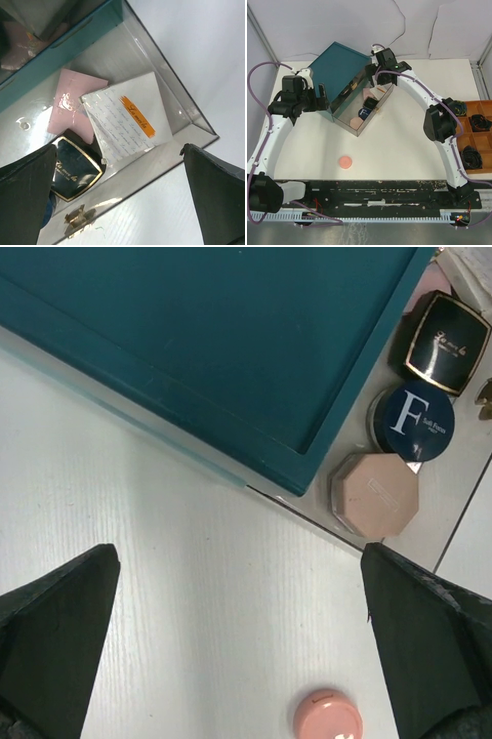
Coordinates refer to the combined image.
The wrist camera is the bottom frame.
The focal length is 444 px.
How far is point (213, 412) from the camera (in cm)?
17.7
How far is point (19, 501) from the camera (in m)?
0.316
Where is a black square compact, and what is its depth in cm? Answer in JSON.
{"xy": [447, 341], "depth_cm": 34.3}
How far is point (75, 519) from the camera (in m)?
0.324
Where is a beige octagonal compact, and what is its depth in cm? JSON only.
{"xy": [375, 493], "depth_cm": 33.3}
